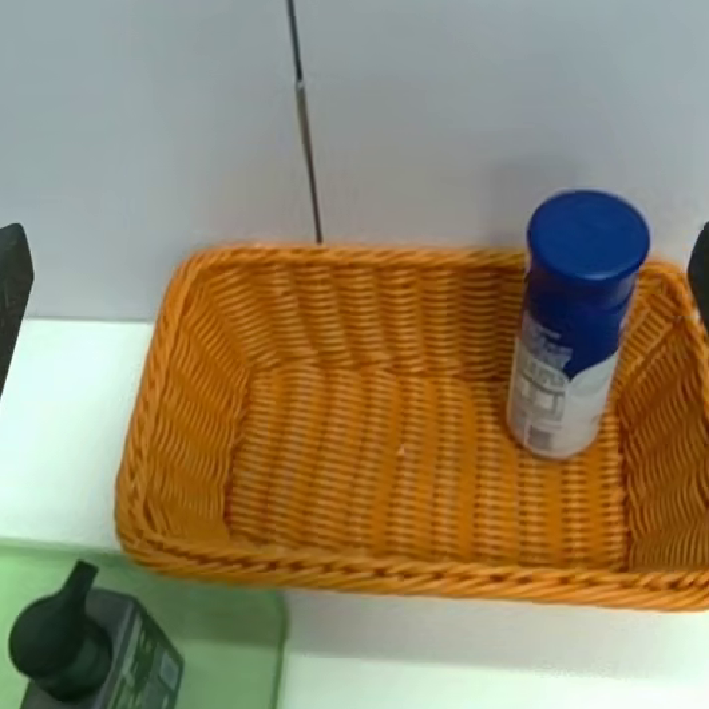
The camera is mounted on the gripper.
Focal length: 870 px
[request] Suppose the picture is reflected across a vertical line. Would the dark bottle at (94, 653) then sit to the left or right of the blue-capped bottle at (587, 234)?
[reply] Right
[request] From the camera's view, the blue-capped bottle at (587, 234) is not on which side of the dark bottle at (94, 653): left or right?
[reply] Left
